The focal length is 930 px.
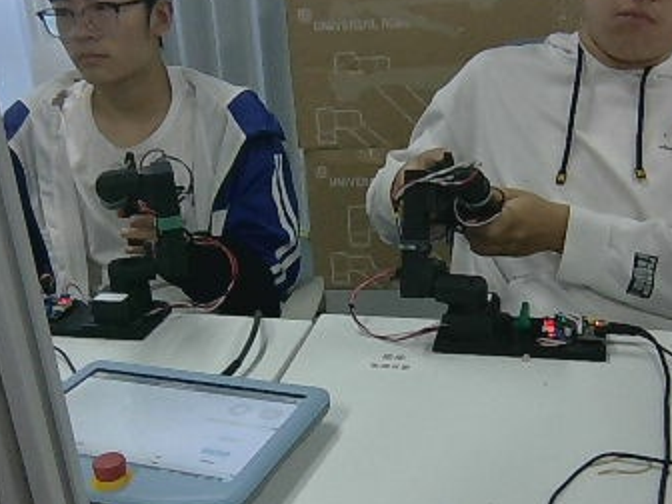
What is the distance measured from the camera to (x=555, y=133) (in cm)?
134.9

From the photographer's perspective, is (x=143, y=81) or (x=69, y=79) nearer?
(x=143, y=81)

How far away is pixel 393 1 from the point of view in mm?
2751

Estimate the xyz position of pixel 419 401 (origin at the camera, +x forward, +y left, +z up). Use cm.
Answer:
(96.6, -8.7, -15.6)

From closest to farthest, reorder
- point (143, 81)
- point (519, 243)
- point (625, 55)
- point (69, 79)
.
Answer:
1. point (519, 243)
2. point (625, 55)
3. point (143, 81)
4. point (69, 79)

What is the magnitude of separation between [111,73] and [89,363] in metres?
0.489

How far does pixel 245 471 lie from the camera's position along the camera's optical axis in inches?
31.81

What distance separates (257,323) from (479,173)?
0.326 metres

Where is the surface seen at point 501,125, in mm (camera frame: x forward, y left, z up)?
(1388, -245, 188)

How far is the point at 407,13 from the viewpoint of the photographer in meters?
2.757

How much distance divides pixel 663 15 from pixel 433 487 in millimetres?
773

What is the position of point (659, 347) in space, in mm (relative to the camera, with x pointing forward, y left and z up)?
(1026, -363, -106)

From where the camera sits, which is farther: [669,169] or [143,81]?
[143,81]

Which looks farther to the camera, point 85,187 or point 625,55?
point 85,187

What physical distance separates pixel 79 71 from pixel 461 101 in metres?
0.590

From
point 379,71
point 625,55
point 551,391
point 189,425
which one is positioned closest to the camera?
point 189,425

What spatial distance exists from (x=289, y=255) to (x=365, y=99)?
1.447 meters

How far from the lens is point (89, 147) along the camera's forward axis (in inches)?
56.57

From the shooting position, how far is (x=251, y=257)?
4.731 feet

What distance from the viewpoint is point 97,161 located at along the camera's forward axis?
143.5cm

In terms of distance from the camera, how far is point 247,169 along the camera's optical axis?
4.900ft

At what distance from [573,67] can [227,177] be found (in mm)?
553

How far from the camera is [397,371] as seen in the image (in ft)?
3.378
